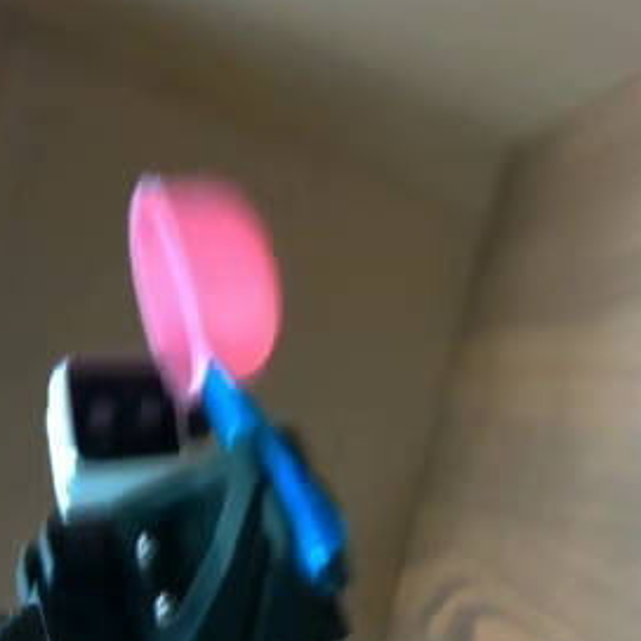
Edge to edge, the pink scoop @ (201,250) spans 45 millimetres.
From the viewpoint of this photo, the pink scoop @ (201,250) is 230 millimetres away.
